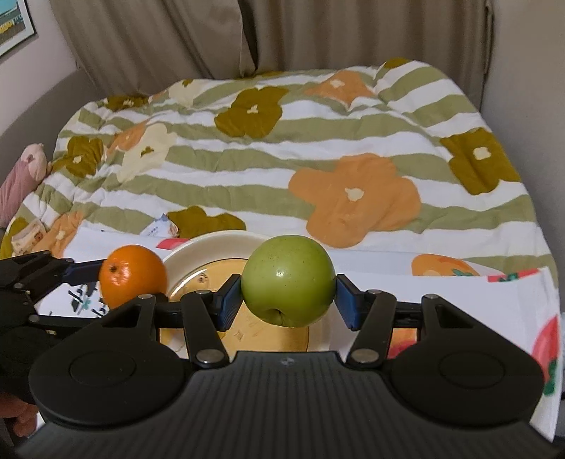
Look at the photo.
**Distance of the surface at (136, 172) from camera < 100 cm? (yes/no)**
yes

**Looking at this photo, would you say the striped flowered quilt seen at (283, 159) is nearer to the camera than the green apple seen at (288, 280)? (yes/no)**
no

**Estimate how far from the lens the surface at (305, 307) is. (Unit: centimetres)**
around 11.6 cm

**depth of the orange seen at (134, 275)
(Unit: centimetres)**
around 16.3 cm

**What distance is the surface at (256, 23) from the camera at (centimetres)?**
around 84.8 cm

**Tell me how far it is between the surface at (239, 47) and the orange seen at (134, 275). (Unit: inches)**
around 39.8 in

